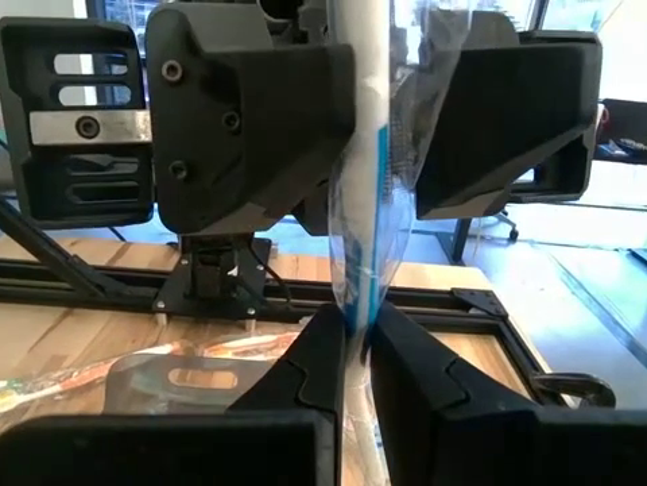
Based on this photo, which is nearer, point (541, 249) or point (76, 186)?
point (76, 186)

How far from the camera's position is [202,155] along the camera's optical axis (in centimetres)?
11.7

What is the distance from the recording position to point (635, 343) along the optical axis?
224.0 cm

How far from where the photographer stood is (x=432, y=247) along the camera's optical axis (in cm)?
298.3

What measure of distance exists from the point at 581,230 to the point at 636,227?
23.83 inches

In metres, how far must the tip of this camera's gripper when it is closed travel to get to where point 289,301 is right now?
0.464

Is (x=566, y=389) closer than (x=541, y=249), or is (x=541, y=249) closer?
(x=566, y=389)

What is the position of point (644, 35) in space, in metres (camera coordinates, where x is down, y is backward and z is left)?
(-1.629, -3.423, -2.527)

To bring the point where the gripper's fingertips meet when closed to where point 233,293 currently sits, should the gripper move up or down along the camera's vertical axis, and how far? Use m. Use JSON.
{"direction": "down", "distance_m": 0.045}

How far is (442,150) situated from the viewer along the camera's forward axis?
10.6 cm

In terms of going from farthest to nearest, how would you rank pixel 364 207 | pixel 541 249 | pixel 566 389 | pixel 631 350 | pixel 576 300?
pixel 541 249 → pixel 576 300 → pixel 631 350 → pixel 566 389 → pixel 364 207

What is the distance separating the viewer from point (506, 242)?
330.8 centimetres

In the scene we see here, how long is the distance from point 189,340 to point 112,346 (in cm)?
8.2

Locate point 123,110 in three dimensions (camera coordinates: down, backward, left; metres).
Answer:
(-0.039, -0.128, 0.060)

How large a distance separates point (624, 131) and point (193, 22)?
9.369ft

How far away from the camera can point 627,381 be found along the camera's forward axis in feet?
6.392

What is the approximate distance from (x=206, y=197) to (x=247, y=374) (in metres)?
0.290

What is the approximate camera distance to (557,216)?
3.796 metres

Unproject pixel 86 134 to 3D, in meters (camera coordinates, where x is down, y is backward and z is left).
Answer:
(-0.032, -0.128, 0.070)

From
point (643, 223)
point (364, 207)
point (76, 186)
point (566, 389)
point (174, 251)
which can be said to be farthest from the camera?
point (643, 223)

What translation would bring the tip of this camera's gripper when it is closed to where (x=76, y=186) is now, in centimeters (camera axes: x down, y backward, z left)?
(-3.6, -2.5, 8.7)

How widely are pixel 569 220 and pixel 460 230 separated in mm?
1507

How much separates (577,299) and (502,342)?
244.7 centimetres

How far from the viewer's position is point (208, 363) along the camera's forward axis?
1.255ft

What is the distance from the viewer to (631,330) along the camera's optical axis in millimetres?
2360

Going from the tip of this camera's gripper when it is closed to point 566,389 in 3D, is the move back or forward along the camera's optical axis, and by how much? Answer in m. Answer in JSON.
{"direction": "forward", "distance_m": 0.341}

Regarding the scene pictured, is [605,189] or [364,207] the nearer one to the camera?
[364,207]
